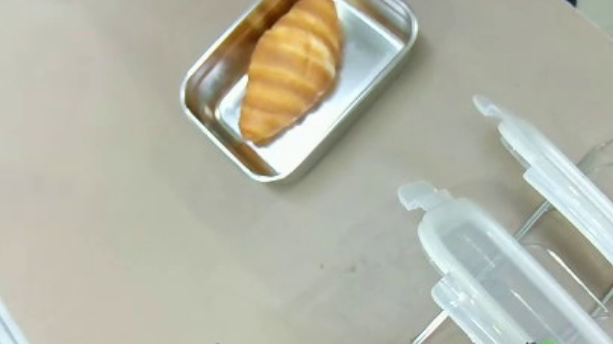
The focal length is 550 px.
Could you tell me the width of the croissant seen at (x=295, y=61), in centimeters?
Maybe 7.2 centimeters.

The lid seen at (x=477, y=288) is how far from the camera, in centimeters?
I'd estimate 27.7 centimeters.

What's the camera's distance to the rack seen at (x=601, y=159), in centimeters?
The camera is 42.4 centimeters from the rack seen at (x=601, y=159).

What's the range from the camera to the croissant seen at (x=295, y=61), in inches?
About 17.3 inches from the camera.

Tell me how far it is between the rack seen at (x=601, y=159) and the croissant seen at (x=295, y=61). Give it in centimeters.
Roughly 26.8 centimeters.

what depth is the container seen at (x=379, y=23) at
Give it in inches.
Estimated at 18.5 inches.

